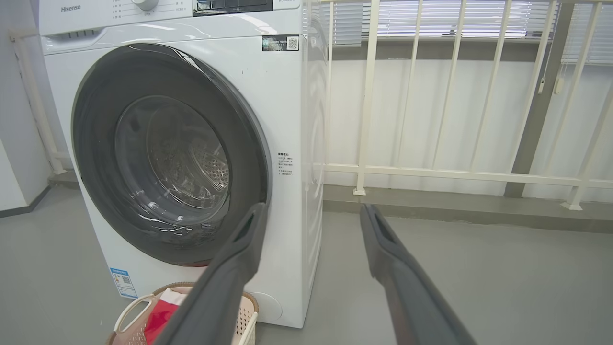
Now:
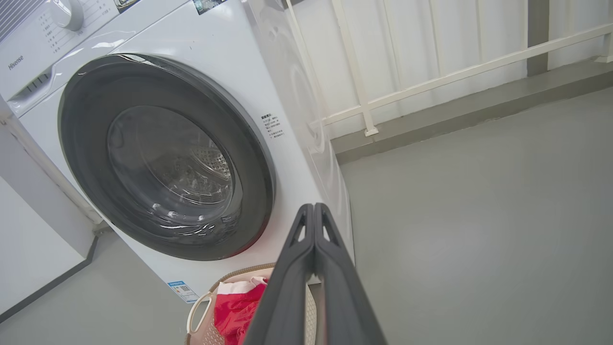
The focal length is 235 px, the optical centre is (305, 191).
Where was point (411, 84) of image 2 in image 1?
[406, 165]
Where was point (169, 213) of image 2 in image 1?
[150, 204]
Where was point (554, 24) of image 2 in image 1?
[537, 162]
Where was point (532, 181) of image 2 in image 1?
[483, 291]
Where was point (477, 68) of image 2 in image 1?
[465, 173]
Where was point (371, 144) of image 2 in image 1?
[356, 203]
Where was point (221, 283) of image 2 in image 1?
[168, 290]
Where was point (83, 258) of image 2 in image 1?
[26, 204]
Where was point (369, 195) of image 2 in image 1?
[339, 250]
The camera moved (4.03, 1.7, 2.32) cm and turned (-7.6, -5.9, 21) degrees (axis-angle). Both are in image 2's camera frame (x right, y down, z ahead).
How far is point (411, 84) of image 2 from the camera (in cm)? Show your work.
In image 1: (406, 165)
Lens distortion: small
Corrected for the turn = (406, 165) rotated by (7.6, 5.9, -21) degrees = (416, 89)
Disparity in x = 416 - 411 = 5 px, too small to triangulate
Depth: about 129.4 cm
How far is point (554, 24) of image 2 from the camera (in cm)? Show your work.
In image 1: (537, 162)
Lens distortion: too large to triangulate
Depth: about 110.3 cm
